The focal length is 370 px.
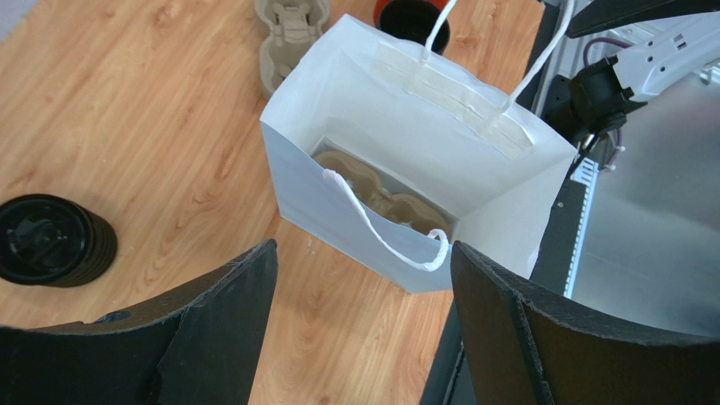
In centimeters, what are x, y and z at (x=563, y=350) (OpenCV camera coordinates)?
(3.5, 2.6, 6.4)

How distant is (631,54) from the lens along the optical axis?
0.44m

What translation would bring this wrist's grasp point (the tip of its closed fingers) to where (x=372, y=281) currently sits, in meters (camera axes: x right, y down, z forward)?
(0.010, 0.083, 0.346)

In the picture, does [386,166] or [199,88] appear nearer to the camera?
[386,166]

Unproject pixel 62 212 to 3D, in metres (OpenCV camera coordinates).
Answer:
(-0.306, 0.006, 0.365)

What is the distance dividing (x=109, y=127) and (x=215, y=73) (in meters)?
0.16

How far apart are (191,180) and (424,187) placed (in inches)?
12.12

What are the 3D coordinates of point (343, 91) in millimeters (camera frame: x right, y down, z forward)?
(-21, -109, 348)

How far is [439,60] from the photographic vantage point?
28.6 cm

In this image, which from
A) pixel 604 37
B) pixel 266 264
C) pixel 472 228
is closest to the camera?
pixel 266 264

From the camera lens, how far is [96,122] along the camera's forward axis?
0.48 metres

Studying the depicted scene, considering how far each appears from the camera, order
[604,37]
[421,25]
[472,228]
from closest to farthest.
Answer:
[472,228]
[421,25]
[604,37]

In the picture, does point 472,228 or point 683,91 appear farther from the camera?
point 683,91

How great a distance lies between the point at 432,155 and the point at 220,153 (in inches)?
11.67

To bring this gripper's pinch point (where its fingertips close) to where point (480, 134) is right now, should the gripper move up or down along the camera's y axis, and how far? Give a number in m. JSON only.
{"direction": "up", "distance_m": 0.082}

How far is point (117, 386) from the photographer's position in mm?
56

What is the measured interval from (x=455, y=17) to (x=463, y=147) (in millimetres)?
399

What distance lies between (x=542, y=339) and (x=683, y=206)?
29.00 inches

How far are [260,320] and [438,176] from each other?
32.2 centimetres

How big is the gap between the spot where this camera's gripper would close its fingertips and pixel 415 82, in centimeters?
20.5

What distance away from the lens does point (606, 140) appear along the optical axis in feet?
1.98

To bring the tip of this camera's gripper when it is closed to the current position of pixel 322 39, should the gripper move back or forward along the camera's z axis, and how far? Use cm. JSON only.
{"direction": "forward", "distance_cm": 12.0}

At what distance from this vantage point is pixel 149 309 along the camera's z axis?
0.259 feet

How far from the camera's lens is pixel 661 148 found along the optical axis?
0.64 metres

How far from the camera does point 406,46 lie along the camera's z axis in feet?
0.93

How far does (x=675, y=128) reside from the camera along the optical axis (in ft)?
2.14
